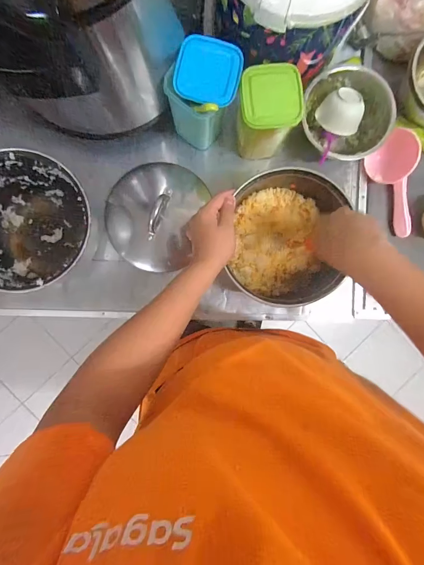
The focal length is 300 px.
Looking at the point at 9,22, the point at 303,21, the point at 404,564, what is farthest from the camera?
the point at 303,21

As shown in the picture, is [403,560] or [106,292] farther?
[106,292]

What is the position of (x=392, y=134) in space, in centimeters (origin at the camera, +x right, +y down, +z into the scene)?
(34.1, -27.9, 57.2)

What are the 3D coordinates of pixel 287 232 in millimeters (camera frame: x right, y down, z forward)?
(153, -100, 609)

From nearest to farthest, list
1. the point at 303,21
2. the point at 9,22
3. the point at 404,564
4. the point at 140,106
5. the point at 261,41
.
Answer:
the point at 404,564 < the point at 9,22 < the point at 303,21 < the point at 261,41 < the point at 140,106

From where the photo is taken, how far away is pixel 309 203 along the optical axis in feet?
1.91

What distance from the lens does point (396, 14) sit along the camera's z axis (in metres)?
0.56

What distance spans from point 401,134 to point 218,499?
653 mm

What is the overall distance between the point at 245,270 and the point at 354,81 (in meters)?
0.44

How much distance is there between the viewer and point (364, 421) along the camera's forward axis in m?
0.25

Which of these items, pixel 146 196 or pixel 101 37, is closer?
pixel 101 37

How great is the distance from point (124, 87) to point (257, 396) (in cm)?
56.7

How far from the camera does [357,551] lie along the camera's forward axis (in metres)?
0.15

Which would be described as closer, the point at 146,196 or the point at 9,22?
the point at 9,22

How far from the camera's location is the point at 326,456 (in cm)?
21.3

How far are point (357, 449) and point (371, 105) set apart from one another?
649mm

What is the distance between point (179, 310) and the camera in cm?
43.7

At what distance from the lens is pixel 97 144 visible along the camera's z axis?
2.072 feet

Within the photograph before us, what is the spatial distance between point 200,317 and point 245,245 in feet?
0.59

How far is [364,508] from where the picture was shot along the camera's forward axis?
0.574 ft

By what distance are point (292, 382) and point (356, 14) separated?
22.86 inches

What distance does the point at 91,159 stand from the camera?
2.119 feet

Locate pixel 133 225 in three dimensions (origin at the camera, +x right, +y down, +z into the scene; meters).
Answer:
(-0.172, -0.124, 0.665)
